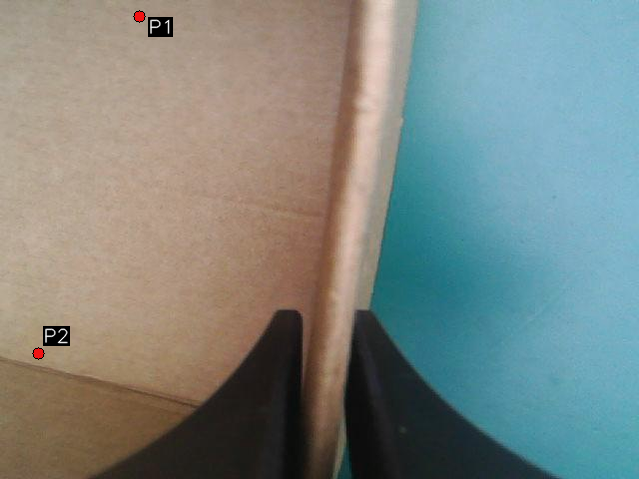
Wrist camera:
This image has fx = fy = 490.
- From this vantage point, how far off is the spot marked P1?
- About 17.2 centimeters
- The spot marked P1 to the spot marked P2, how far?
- About 13.4 centimeters
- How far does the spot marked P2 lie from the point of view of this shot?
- About 19.5 centimeters
